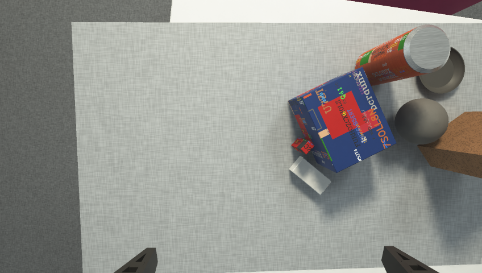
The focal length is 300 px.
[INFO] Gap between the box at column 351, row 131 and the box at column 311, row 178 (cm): 0.8
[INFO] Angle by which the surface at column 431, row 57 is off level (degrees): 0
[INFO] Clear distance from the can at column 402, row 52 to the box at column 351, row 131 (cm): 2.5
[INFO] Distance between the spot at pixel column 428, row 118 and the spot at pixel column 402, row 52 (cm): 12.3
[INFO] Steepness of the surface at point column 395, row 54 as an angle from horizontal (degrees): 90
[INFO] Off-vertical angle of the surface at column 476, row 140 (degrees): 0
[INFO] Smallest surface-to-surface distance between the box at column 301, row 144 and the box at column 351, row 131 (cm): 0.5
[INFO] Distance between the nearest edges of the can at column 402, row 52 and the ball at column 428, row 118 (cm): 4.1
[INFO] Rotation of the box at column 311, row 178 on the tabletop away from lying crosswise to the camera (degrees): 40
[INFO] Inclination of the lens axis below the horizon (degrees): 86
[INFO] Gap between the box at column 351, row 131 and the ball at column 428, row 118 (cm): 3.6
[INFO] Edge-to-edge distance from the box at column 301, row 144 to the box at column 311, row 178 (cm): 1.1
